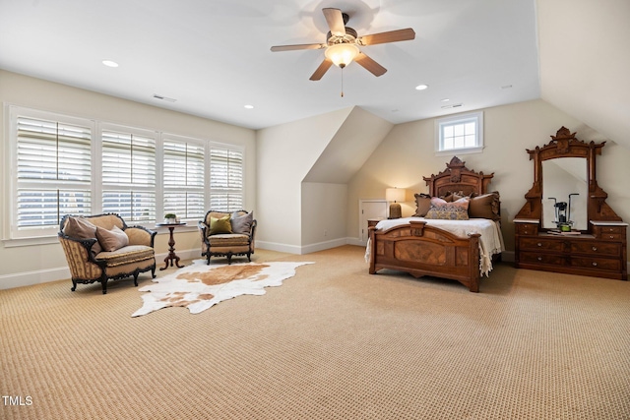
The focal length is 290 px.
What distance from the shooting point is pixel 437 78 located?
161 inches

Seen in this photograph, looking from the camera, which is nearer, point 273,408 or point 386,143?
point 273,408

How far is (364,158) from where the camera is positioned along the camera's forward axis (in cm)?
697

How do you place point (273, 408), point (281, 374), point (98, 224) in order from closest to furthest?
1. point (273, 408)
2. point (281, 374)
3. point (98, 224)

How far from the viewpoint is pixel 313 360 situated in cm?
205

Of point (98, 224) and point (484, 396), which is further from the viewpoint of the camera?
point (98, 224)

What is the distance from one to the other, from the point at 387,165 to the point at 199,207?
13.8 feet

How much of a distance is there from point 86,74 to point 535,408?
5557 mm

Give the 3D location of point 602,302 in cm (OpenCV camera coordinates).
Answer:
(310, 100, 316)

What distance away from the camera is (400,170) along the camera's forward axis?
6.57 meters

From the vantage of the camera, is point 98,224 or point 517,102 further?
point 517,102

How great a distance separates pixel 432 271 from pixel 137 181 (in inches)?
192

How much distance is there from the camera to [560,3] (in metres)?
2.30

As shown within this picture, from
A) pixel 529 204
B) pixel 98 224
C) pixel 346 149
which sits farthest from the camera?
pixel 346 149

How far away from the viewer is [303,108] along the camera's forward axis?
5359mm

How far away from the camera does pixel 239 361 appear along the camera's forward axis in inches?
80.8

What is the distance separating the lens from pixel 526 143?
5168 mm

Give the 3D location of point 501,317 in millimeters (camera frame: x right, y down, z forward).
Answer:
(1773, 1020, 2793)

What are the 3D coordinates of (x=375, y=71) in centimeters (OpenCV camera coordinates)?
(64, -146, 308)

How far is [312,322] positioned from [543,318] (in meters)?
2.16

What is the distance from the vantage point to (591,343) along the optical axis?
88.7 inches

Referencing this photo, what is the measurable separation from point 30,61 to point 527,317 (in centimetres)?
613

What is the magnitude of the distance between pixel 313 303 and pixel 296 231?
3110mm
